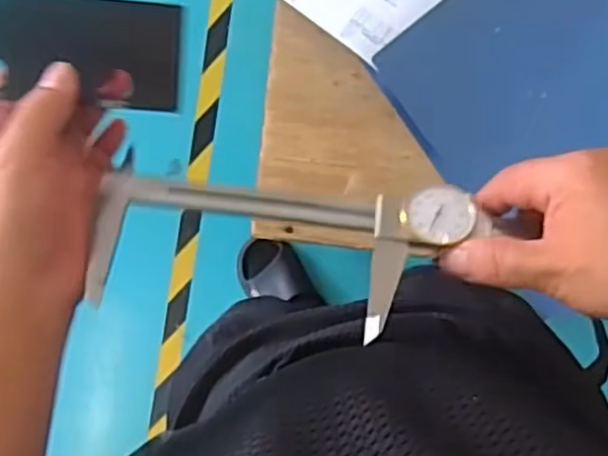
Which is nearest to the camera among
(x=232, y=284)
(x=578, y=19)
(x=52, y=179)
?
(x=52, y=179)

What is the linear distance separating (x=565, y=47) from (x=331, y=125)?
8.84 inches

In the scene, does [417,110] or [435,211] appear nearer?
[435,211]

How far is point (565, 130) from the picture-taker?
0.686 metres

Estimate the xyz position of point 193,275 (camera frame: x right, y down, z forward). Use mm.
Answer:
(-197, 86, 1299)

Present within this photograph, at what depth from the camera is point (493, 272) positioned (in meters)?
0.354

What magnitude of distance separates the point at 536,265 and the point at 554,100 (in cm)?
38.3

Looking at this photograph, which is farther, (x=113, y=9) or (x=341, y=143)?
(x=113, y=9)

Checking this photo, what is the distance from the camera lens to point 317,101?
2.308ft

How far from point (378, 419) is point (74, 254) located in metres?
0.171

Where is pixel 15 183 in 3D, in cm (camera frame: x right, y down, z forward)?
(-13.5, -2.1, 33.5)

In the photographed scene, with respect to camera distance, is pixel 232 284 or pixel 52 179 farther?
pixel 232 284

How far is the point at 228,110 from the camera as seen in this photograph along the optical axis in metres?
1.268

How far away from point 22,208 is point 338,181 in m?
0.414

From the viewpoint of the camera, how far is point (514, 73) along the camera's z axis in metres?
0.677

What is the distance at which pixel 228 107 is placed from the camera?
126.8 cm

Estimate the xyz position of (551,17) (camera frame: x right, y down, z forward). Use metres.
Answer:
(0.224, -0.191, 0.668)

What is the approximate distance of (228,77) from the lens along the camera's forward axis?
1.264m

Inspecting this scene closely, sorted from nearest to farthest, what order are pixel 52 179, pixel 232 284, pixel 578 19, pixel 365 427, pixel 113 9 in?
pixel 365 427 < pixel 52 179 < pixel 578 19 < pixel 232 284 < pixel 113 9

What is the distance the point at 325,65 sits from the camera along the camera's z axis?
2.293ft

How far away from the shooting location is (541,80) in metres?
0.678

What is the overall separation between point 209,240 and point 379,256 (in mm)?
944

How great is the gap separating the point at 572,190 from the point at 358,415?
14.2cm
